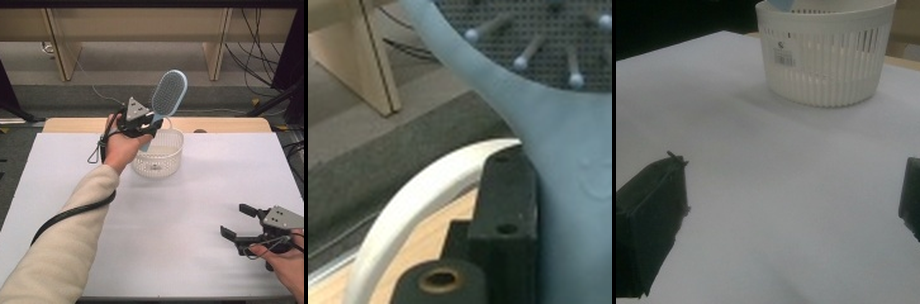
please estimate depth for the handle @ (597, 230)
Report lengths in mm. About 90 mm
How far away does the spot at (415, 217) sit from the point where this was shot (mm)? About 133 mm
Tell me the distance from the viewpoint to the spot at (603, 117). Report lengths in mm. About 87 mm
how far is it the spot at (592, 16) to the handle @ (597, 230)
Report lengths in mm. About 34 mm
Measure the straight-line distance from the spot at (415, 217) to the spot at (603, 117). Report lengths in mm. About 60 mm
